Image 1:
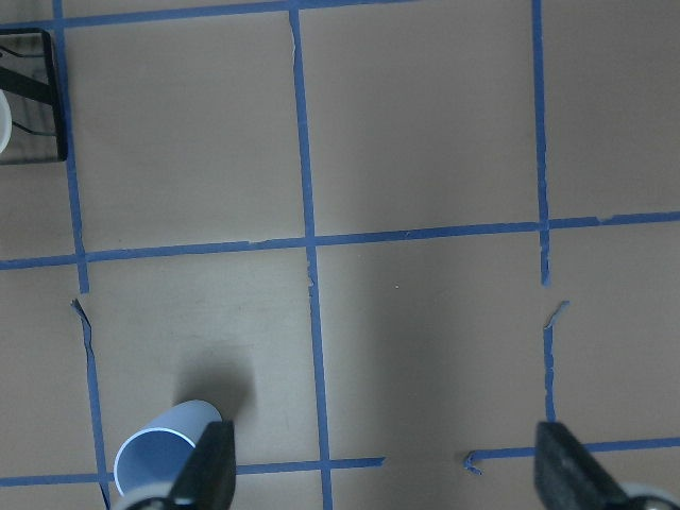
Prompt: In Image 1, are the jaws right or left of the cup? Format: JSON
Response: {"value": "right"}

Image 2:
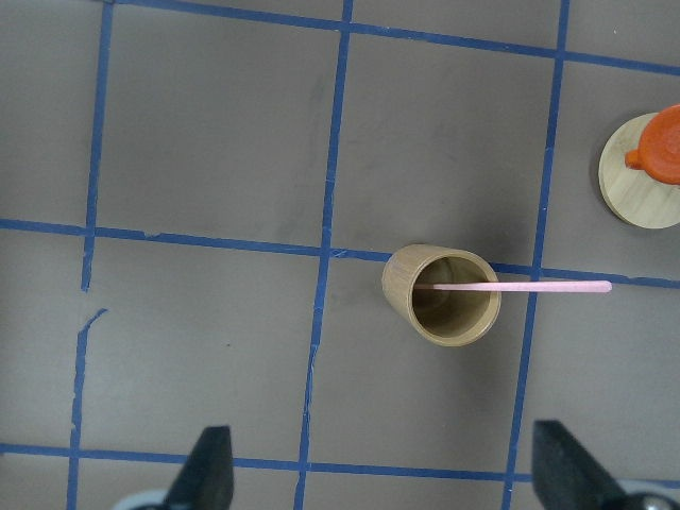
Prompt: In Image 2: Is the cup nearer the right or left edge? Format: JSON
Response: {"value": "right"}

